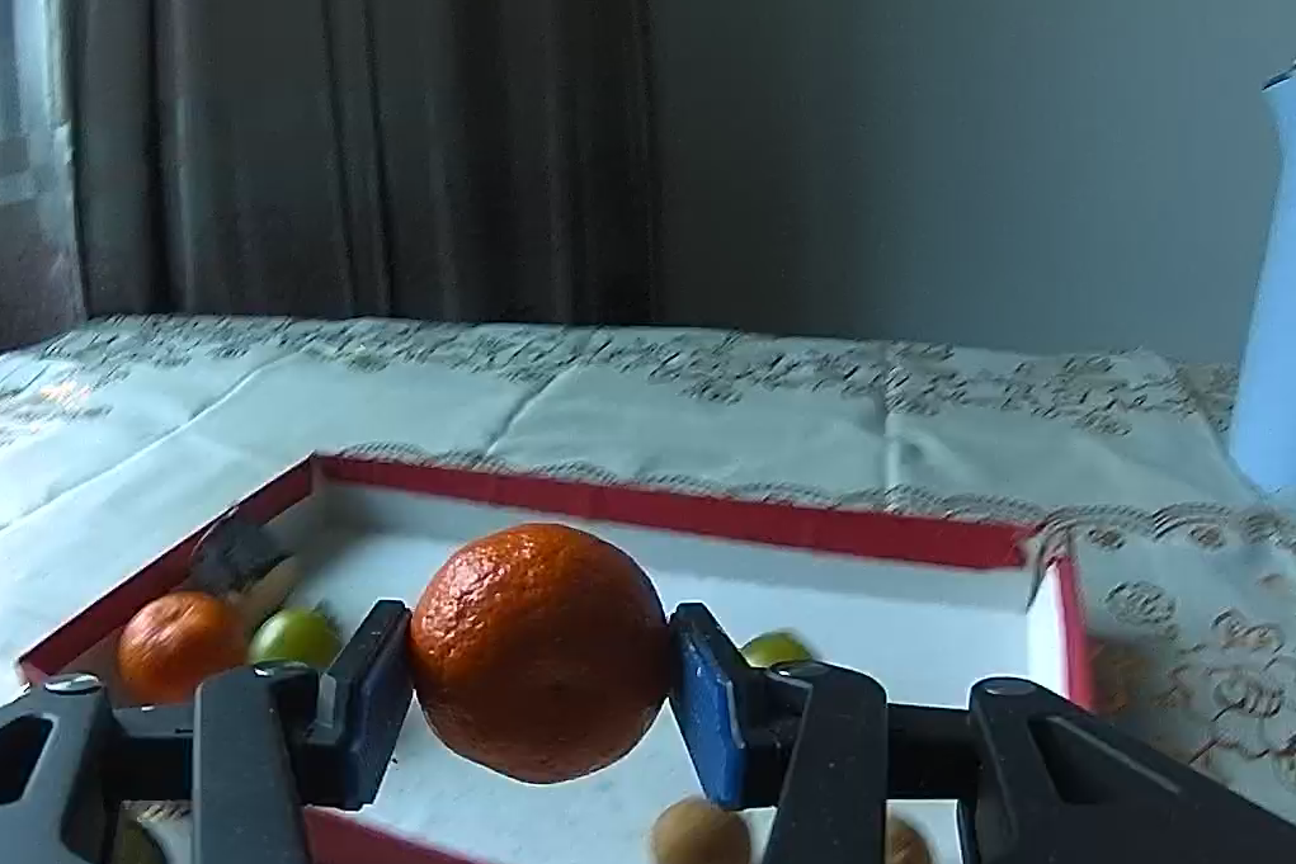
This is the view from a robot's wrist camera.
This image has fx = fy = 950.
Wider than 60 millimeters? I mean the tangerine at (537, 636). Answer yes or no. no
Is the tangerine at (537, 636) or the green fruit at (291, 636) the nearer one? the tangerine
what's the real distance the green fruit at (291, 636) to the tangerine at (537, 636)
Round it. around 19 centimeters
